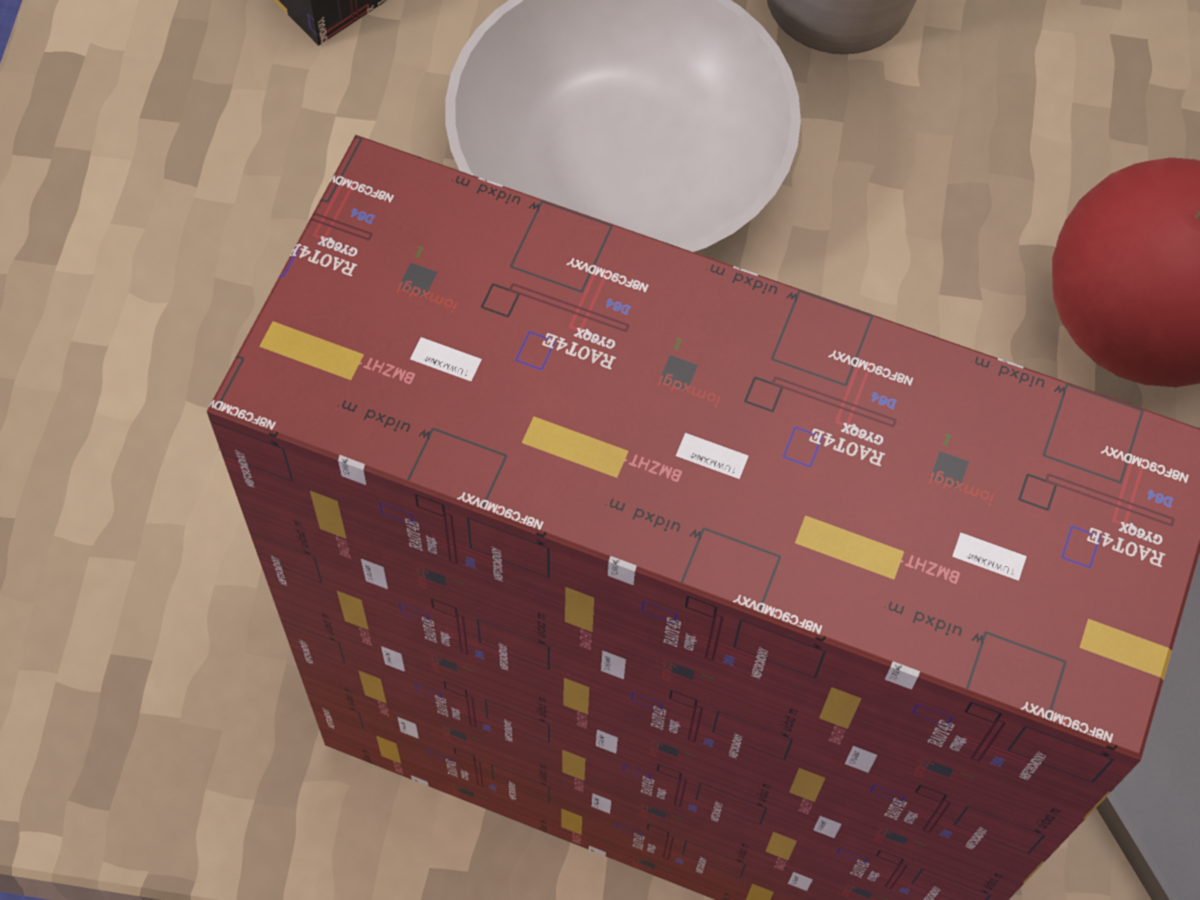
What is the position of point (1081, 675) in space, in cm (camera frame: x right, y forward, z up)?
(8.2, 33.7, -3.9)

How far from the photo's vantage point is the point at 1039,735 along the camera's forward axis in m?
0.339

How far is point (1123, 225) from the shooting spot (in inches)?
21.81

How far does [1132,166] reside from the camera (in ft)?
1.876

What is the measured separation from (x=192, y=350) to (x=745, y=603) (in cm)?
29.9

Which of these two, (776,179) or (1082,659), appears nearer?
(1082,659)

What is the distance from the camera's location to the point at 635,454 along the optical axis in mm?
353

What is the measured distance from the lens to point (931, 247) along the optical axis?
616 mm

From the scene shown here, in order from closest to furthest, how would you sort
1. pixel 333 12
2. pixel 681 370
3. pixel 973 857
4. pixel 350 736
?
pixel 681 370 → pixel 973 857 → pixel 350 736 → pixel 333 12

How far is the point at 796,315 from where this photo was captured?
0.366 meters

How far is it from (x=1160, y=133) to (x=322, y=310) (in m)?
0.365

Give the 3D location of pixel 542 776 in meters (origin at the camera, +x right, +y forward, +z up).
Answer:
(-0.014, 0.484, -0.080)

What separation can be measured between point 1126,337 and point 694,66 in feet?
0.546

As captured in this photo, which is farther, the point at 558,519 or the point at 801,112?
the point at 801,112

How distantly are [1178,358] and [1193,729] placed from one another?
0.104 m

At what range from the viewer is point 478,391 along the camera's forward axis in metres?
0.358

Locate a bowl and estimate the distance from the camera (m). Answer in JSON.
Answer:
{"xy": [628, 112], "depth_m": 0.630}

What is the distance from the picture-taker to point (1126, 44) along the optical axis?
651 millimetres
